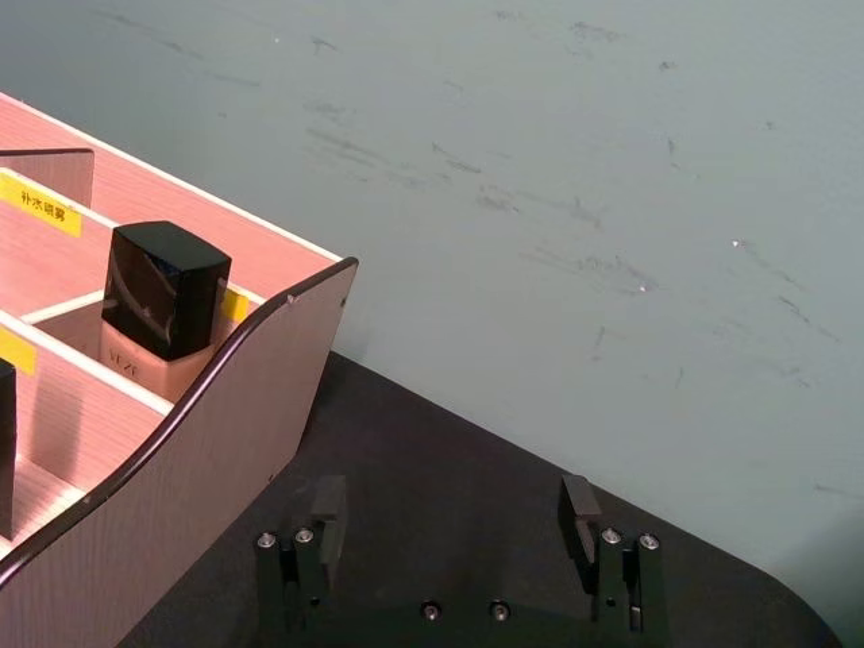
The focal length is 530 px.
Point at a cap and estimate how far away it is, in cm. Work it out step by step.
Location: (166, 280)
Edges: (145, 347), (178, 227)
Span in the image = sqrt((178 - 145)**2 + (347 - 227)**2) = 124 px
True span ~ 4.8 cm
Depth = focal length * true span / span in the image = 530 * 4.8 / 124 = 20.5 cm
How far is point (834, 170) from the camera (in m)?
0.31
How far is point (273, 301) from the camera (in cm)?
20.7
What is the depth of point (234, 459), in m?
0.23
